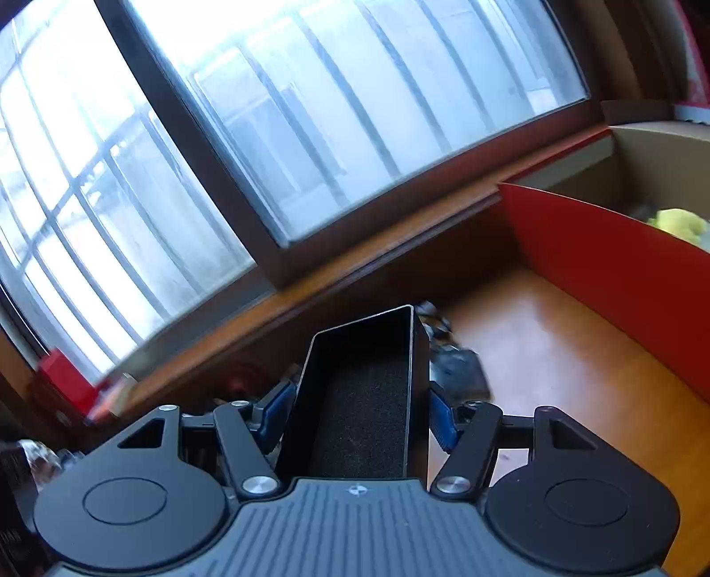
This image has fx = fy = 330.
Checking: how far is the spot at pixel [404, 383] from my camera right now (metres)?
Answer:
Around 0.130 metres.
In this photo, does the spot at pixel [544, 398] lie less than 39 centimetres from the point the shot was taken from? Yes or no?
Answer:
Yes.
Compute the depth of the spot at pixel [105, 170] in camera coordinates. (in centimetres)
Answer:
About 50.2 centimetres.
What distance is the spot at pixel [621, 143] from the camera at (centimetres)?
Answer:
I'd estimate 32.3 centimetres.
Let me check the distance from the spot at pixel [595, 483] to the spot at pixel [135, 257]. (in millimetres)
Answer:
Around 781 millimetres.
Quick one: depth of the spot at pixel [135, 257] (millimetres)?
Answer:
It's 599 millimetres away.
